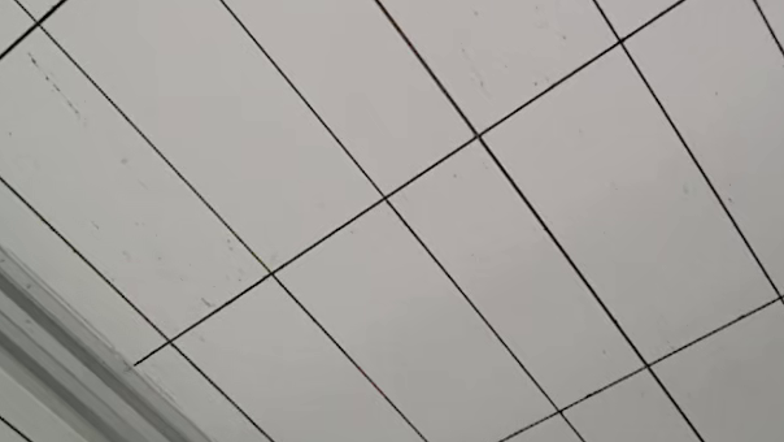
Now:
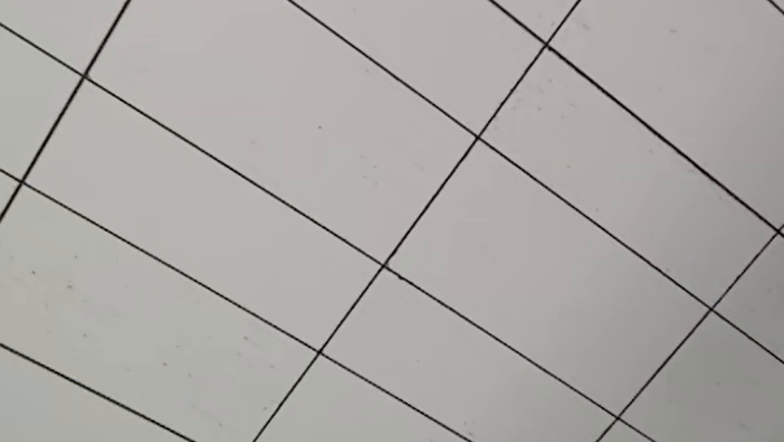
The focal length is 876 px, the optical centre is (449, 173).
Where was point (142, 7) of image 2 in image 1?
out of view
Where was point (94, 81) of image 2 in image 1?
out of view
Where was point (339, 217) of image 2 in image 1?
out of view
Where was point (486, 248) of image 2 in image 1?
out of view
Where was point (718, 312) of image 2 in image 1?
out of view
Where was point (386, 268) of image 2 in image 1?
out of view
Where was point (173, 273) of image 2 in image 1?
out of view
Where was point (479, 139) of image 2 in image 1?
out of view
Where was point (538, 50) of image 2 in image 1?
out of view
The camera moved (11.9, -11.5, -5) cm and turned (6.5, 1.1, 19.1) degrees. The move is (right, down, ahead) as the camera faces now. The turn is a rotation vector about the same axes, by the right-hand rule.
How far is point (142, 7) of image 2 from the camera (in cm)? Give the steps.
Match in image 1: out of view, so can't triangulate
Depth by eye ≈ 36.8 cm
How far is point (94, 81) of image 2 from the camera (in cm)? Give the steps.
Match in image 1: out of view, so can't triangulate
Depth by eye ≈ 37.7 cm
